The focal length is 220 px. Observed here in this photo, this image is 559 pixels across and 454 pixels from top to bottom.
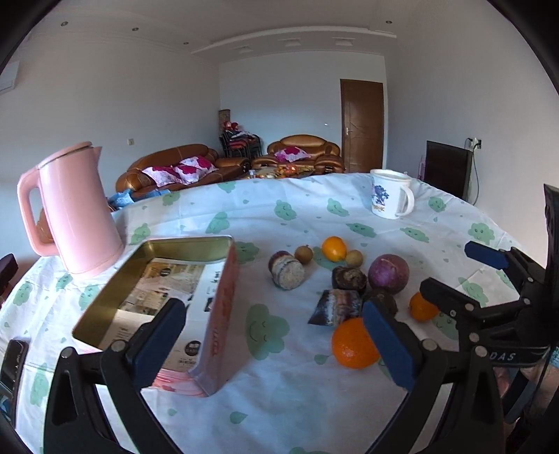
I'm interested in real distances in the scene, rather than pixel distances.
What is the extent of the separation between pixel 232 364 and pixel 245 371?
14 millimetres

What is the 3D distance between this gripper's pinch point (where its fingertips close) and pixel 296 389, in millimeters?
90

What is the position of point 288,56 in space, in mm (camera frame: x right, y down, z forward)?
(310, -3733, 3160)

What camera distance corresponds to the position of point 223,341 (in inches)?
7.14

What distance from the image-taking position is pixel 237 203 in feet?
1.50

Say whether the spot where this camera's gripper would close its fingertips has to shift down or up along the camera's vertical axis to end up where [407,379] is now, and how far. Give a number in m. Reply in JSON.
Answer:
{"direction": "down", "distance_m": 0.018}

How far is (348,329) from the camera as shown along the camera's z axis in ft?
0.51

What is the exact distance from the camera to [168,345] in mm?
82

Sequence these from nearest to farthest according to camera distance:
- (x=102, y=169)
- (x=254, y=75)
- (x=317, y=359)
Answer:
(x=317, y=359) → (x=102, y=169) → (x=254, y=75)

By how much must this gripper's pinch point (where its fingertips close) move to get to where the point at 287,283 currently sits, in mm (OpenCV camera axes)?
(17, 18, 118)

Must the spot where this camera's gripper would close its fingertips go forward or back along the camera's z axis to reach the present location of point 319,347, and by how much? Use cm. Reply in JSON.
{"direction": "forward", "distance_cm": 4.7}

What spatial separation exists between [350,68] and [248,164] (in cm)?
291.4

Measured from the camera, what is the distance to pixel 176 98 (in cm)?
273.3

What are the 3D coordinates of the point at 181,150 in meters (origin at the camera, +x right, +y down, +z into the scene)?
(-1.422, -1.363, 2.883)

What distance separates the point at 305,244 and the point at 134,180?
2.47m

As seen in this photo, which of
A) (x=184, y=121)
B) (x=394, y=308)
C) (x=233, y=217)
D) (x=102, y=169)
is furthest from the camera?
(x=184, y=121)

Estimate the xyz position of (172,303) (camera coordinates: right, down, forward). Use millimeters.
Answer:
(-51, 33, 96)

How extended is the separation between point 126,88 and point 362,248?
326.3cm

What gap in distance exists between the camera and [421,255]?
0.29 metres

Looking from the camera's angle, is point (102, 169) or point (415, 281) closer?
point (415, 281)

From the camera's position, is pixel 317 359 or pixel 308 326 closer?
pixel 317 359

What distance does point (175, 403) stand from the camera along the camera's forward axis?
4.89 inches

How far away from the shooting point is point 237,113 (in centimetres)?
400.0

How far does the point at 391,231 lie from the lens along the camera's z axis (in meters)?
0.37

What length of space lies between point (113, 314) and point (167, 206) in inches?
11.26

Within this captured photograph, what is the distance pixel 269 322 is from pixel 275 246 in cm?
15.1

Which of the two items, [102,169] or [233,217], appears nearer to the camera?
[233,217]
